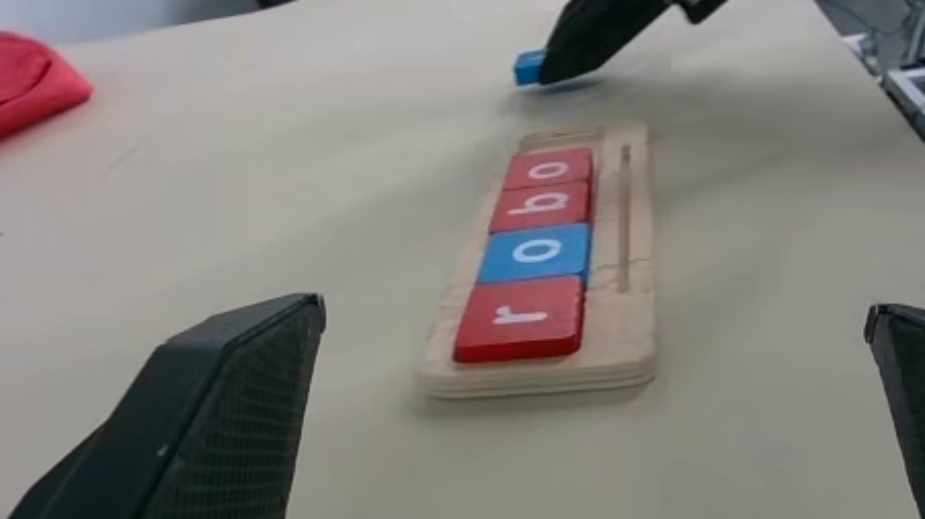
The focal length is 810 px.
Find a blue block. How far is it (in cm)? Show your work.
Position in the image: (536, 253)
Edges: (485, 256), (590, 250)
Span in the image = √((590 - 485)² + (256 - 250)²) = 105 px
Actual span ≈ 3.3 cm
Depth = focal length · actual span / span in the image = 810 · 3.3 / 105 = 25.5 cm
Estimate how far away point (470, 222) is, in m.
0.298
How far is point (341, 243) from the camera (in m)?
0.304
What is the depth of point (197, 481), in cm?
6.7
